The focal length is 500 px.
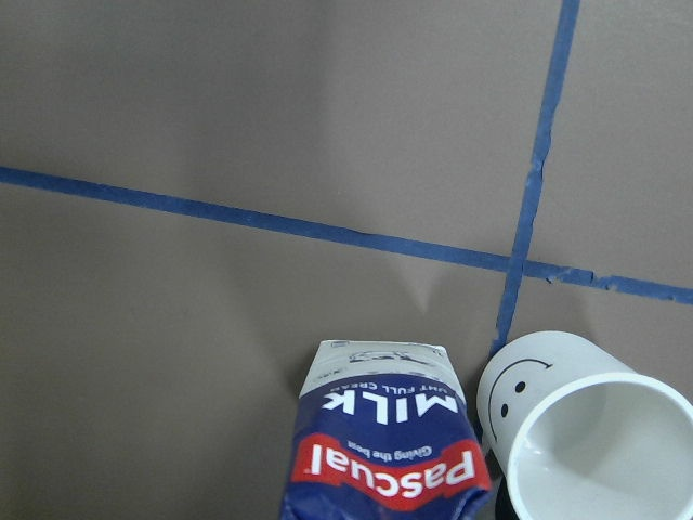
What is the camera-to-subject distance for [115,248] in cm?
31.3

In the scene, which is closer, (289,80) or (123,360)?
(289,80)

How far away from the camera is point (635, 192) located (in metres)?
0.298

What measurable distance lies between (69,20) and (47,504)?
0.314 meters

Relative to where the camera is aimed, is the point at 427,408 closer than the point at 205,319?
Yes

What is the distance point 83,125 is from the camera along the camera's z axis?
0.994ft

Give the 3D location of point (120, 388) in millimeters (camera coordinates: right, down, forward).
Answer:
(-147, 81, 327)

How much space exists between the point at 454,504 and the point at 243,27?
0.876 feet

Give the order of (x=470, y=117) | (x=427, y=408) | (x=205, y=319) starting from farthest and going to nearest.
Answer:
(x=205, y=319)
(x=470, y=117)
(x=427, y=408)

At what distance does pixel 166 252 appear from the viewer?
31.3 cm

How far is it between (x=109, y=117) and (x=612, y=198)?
0.997ft

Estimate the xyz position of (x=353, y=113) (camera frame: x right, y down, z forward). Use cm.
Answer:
(0.4, -8.8, 29.6)

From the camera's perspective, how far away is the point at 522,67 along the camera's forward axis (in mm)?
289

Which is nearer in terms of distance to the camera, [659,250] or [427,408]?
[427,408]

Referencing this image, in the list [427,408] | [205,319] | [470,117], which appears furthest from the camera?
[205,319]

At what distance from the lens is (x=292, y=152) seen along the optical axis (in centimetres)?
30.1

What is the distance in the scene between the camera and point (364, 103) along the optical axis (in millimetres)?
295

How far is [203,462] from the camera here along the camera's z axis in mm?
333

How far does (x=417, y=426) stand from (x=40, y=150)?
0.899 ft

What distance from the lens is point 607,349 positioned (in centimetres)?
31.3

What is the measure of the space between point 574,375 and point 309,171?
18.1 cm

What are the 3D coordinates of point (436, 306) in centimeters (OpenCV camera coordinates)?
(5.6, 2.7, 31.2)
